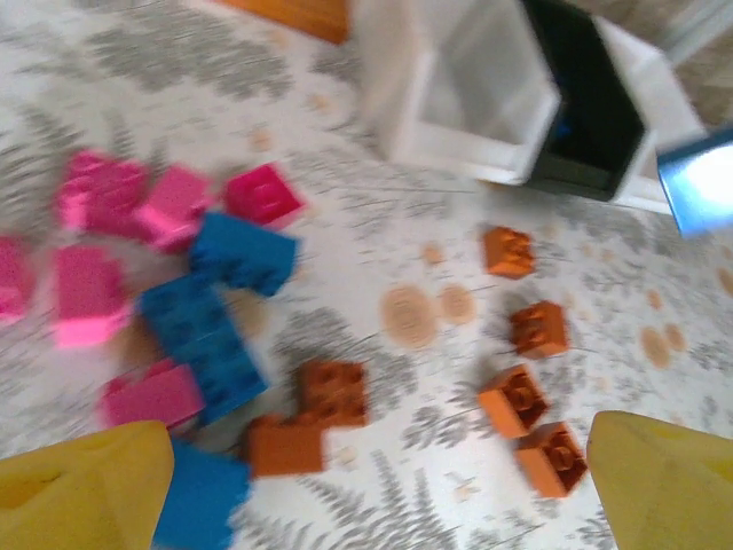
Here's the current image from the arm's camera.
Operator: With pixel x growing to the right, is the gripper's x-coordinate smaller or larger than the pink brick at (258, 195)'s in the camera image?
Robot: Larger
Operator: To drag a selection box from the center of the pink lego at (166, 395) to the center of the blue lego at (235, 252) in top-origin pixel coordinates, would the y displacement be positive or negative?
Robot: Negative
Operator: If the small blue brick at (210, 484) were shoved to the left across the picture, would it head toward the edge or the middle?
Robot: The edge
